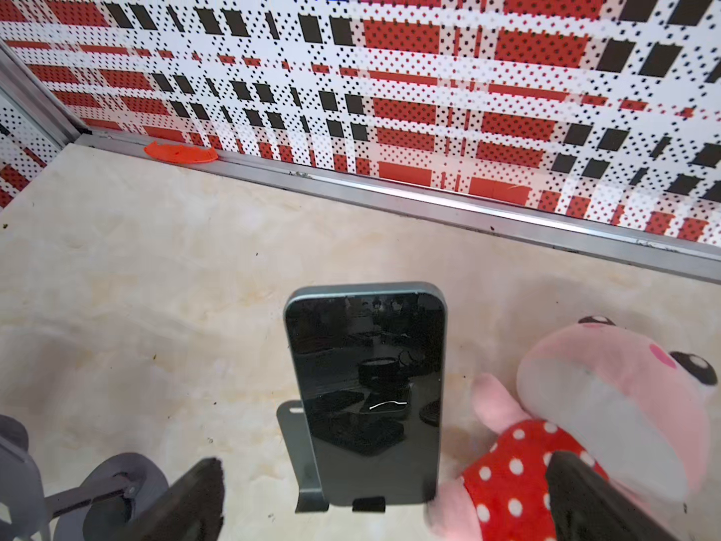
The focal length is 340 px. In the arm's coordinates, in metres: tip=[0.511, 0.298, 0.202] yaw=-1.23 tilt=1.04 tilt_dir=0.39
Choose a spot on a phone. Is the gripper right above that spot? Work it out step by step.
Phone: pixel (367, 333)
Where the gripper would land: (400, 502)
Offset right in the image ~ -0.008 m
Offset up in the image ~ 0.054 m
Image right, in the arm's axes = (cos(yaw), sin(yaw)) = (cos(-1.23), sin(-1.23)) = (0.334, -0.942)
Image up, in the arm's axes = (-sin(yaw), cos(yaw)) = (0.942, 0.334)
Move = offset right * image right + offset up * image up = -0.008 * (0.334, -0.942) + 0.054 * (0.942, 0.334) = (0.048, 0.026) m
Target = tip + move = (0.511, 0.298) + (0.048, 0.026) = (0.559, 0.324) m
Distance to move = sqrt(0.048**2 + 0.026**2) = 0.055 m
Lined up (within 0.02 m)? 0.055 >= 0.02, so no
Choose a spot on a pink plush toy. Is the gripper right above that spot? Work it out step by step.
Pink plush toy: pixel (600, 385)
Where the gripper would land: (400, 502)
Offset right in the image ~ 0.121 m
Offset up in the image ~ 0.053 m
Image right, in the arm's axes = (cos(yaw), sin(yaw)) = (cos(-1.23), sin(-1.23)) = (0.334, -0.942)
Image up, in the arm's axes = (-sin(yaw), cos(yaw)) = (0.942, 0.334)
Move = offset right * image right + offset up * image up = 0.121 * (0.334, -0.942) + 0.053 * (0.942, 0.334) = (0.090, -0.096) m
Target = tip + move = (0.511, 0.298) + (0.090, -0.096) = (0.601, 0.202) m
Distance to move = sqrt(0.090**2 + (-0.096)**2) = 0.132 m
Lined up (within 0.02 m)? 0.132 >= 0.02, so no
